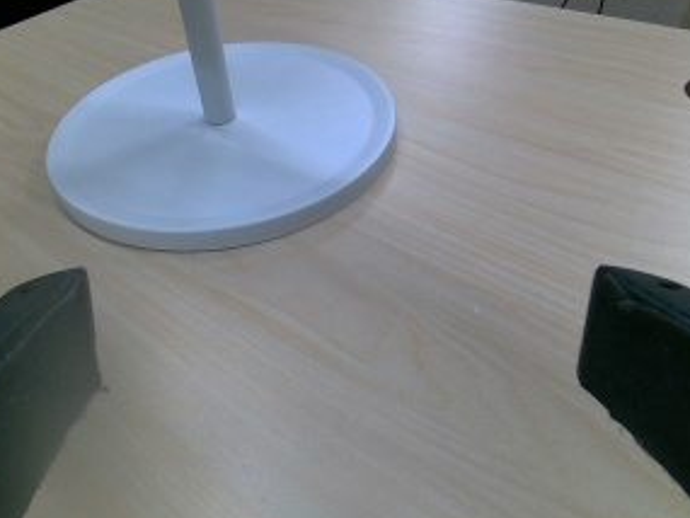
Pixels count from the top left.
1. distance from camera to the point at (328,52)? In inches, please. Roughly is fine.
14in.
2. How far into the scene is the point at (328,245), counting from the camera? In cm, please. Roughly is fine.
25cm.
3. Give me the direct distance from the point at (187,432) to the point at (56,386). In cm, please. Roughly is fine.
12cm.
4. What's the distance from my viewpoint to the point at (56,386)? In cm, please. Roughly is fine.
7cm.
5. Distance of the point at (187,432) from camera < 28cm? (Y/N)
Y.
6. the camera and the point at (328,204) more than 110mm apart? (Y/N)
Y.
